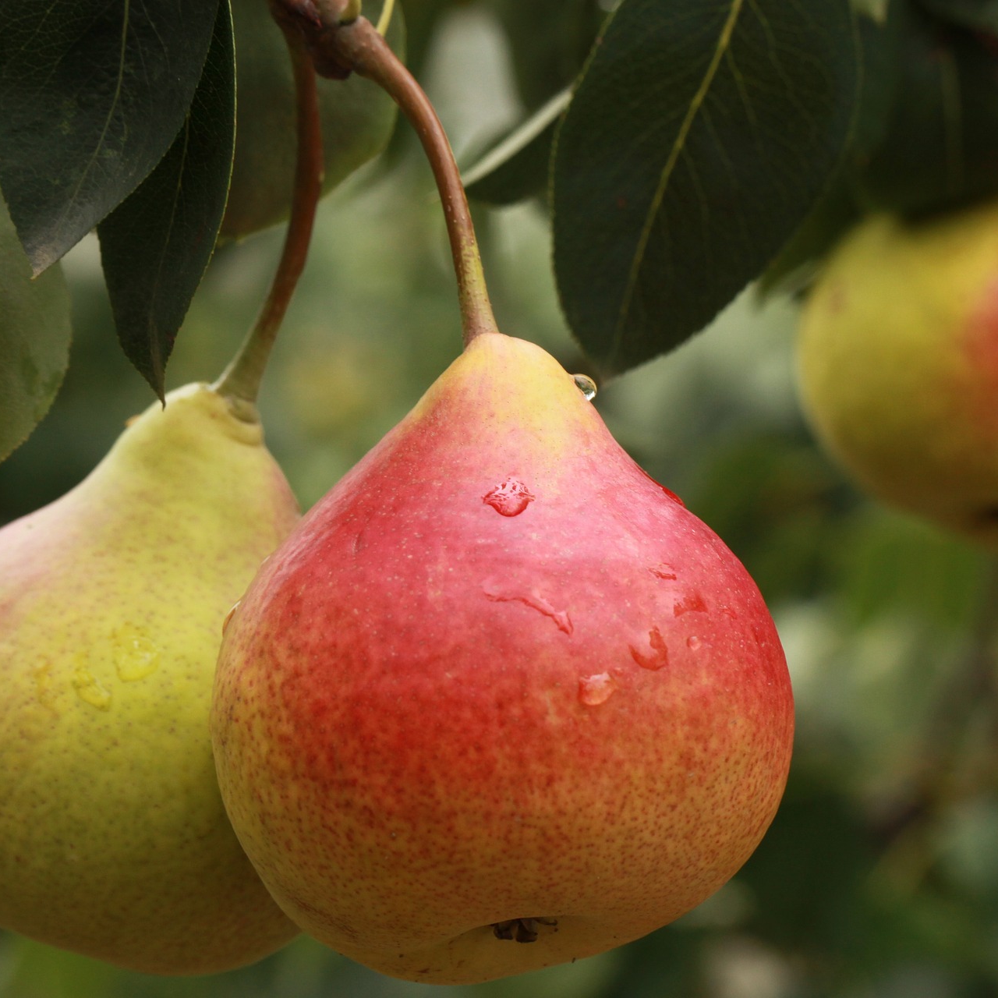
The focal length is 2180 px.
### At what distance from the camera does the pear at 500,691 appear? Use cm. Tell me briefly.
In camera coordinates, the pear at 500,691 has a depth of 26.7 cm.

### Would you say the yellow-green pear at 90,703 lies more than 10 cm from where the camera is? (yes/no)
Yes

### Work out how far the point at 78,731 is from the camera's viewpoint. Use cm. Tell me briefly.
The distance from the camera to the point at 78,731 is 30.1 cm.

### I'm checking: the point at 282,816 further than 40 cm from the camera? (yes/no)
No

